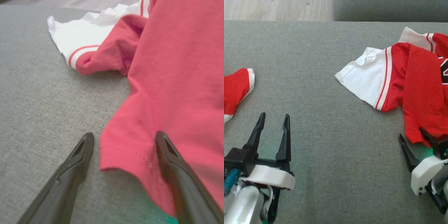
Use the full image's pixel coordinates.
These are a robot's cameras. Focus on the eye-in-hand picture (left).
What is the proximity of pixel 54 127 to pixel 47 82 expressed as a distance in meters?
0.052

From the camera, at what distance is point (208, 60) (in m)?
0.100

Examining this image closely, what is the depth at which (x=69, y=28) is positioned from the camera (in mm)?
214

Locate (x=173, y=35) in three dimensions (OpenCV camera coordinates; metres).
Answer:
(0.045, -0.056, 0.113)

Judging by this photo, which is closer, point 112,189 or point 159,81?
point 112,189

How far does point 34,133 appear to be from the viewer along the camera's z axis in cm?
11.1

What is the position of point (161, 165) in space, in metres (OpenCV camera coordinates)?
(0.028, 0.030, 0.082)

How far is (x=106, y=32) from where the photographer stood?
0.660ft

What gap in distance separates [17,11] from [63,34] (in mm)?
192

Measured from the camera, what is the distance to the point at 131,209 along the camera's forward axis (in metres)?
0.076

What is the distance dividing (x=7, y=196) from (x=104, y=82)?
0.105 metres

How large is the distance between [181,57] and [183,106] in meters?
0.036

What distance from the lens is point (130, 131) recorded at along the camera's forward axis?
0.303ft

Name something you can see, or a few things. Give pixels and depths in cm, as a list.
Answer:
- red hem (125, 155): 8.0 cm

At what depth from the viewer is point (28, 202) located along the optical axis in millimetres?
83

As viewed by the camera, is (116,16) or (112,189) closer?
(112,189)

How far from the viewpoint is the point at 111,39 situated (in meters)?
0.124

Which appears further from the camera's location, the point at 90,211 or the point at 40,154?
the point at 40,154
